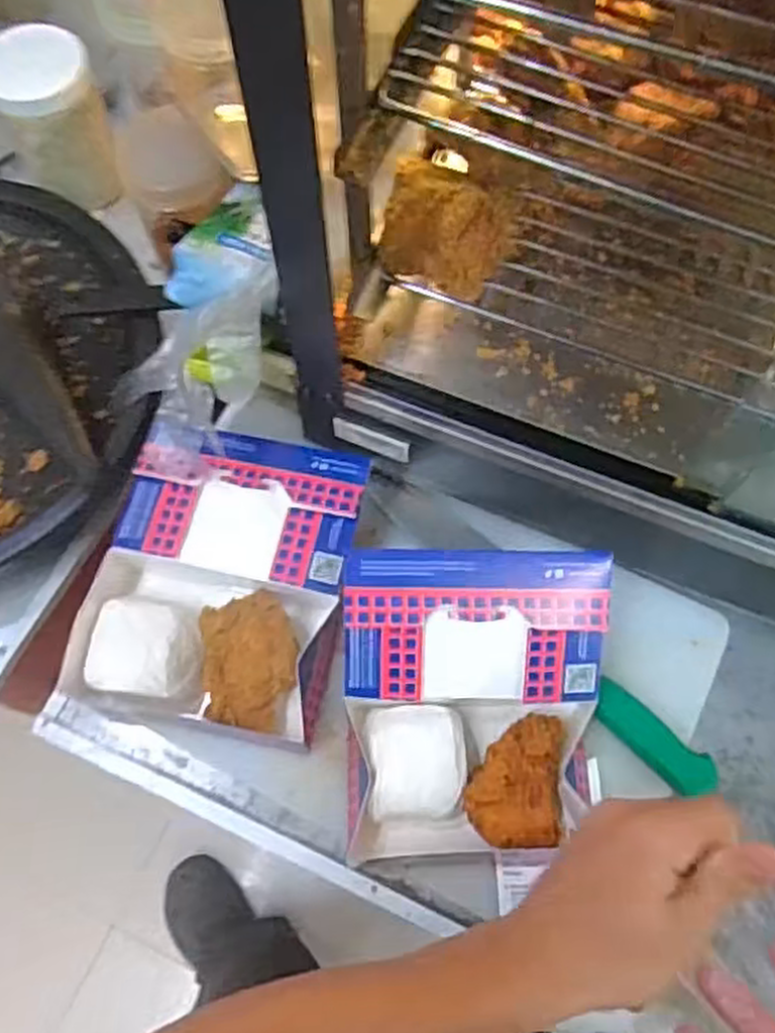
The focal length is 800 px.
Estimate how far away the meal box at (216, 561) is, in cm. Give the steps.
Edges: (242, 433), (188, 722)
Actual size ~ 22.0 cm
Apparent size = sqrt((242 - 188)**2 + (722 - 433)**2) = 294 px
Distance = focal length * actual size / apparent size = 800 * 22.0 / 294 = 59.9 cm
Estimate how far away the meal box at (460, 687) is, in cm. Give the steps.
Edges: (476, 551), (476, 855)
Actual size ~ 20.8 cm
Apparent size = 855 - 551 = 304 px
Distance = focal length * actual size / apparent size = 800 * 20.8 / 304 = 54.7 cm
